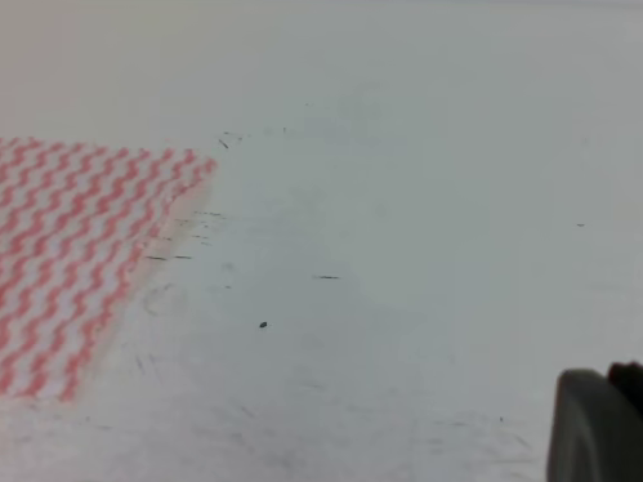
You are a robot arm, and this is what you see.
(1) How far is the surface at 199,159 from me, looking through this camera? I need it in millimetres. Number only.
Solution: 477
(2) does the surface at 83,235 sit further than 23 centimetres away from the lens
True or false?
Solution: True.
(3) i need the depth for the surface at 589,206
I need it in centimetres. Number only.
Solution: 44.4
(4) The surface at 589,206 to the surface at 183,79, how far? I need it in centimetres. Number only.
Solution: 29.9
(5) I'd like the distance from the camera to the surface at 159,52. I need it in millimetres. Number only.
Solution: 611
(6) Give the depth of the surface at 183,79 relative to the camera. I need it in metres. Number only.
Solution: 0.574
